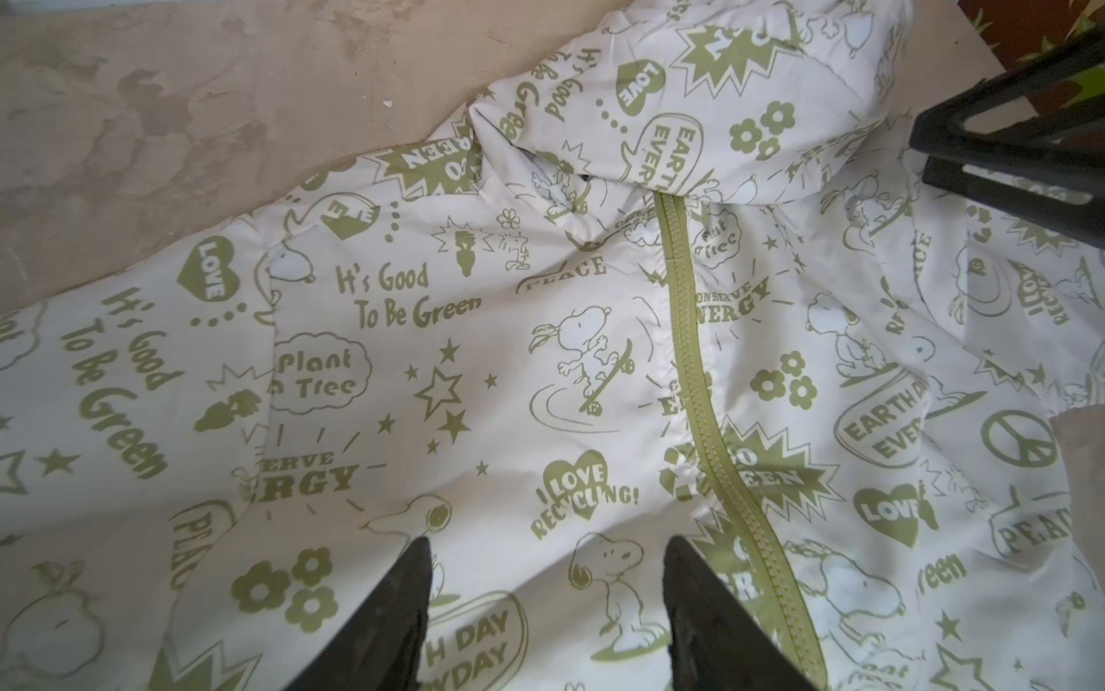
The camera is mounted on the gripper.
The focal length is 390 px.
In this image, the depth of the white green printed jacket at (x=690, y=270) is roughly 230 millimetres.
